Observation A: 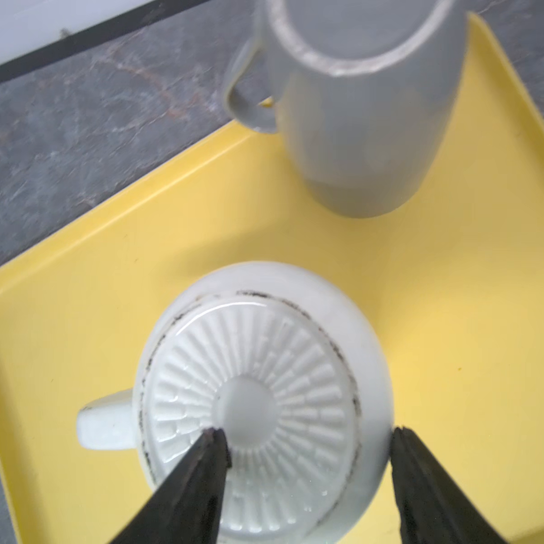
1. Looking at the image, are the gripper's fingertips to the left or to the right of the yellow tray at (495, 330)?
Left.
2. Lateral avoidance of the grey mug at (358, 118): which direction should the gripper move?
Left.
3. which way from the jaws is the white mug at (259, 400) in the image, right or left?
Left.
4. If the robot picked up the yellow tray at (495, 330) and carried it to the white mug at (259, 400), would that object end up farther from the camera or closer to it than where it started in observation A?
Closer.
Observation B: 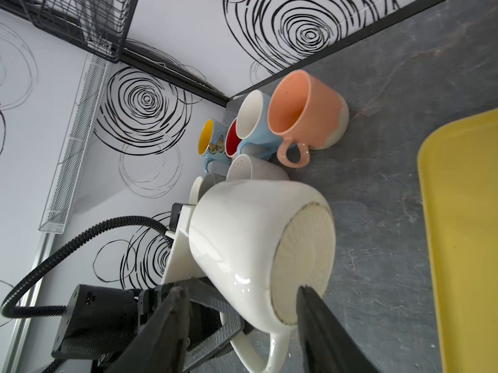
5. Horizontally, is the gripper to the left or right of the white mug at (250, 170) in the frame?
Left.
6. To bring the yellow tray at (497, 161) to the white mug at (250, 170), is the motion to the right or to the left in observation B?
Left.
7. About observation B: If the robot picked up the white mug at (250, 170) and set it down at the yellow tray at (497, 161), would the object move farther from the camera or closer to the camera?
Closer.
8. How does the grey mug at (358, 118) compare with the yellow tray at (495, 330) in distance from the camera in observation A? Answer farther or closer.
Closer.
